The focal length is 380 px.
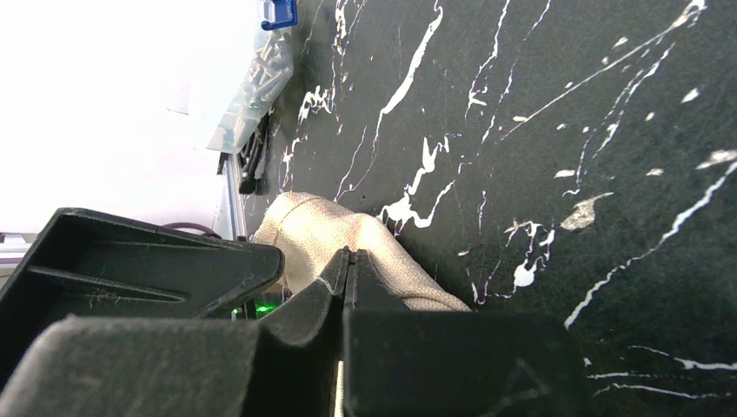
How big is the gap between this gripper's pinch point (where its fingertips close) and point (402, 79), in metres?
0.076

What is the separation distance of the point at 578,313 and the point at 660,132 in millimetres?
42

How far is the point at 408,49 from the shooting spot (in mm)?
154

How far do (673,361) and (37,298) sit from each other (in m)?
0.175

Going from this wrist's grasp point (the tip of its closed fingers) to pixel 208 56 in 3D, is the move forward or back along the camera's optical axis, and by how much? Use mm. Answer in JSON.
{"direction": "forward", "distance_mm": 161}

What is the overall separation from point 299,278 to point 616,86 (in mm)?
132

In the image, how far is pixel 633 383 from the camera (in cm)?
7.6

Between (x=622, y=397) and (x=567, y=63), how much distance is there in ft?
0.251

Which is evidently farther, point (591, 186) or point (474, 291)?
point (474, 291)

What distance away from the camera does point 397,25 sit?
162mm

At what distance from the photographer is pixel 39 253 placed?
0.410 ft

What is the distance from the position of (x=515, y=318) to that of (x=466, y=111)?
0.329 feet

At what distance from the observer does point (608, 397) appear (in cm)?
8.0

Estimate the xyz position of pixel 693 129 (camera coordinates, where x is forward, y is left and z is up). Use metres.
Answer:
(0.069, -0.060, 0.015)

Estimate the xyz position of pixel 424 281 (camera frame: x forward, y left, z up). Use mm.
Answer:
(127, -19, -23)

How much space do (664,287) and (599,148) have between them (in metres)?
0.032

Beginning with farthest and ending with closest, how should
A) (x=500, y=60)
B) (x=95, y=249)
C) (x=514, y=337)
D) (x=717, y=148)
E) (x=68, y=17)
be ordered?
1. (x=68, y=17)
2. (x=95, y=249)
3. (x=500, y=60)
4. (x=717, y=148)
5. (x=514, y=337)

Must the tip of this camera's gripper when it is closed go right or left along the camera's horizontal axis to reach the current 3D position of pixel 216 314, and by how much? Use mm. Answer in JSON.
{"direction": "left", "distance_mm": 44}

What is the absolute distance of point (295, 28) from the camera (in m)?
0.296

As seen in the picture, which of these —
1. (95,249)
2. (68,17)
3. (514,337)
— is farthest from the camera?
(68,17)

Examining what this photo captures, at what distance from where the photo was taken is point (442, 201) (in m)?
0.131

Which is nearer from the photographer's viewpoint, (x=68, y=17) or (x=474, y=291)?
(x=474, y=291)

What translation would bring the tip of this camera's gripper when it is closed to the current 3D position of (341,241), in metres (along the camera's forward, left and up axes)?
(0.006, 0.004, 0.006)

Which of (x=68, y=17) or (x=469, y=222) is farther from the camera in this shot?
(x=68, y=17)

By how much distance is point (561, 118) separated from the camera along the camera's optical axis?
0.093m

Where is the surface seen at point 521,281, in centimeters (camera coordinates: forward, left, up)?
(10.1, -4.1, -1.9)

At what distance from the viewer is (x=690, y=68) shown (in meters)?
0.070
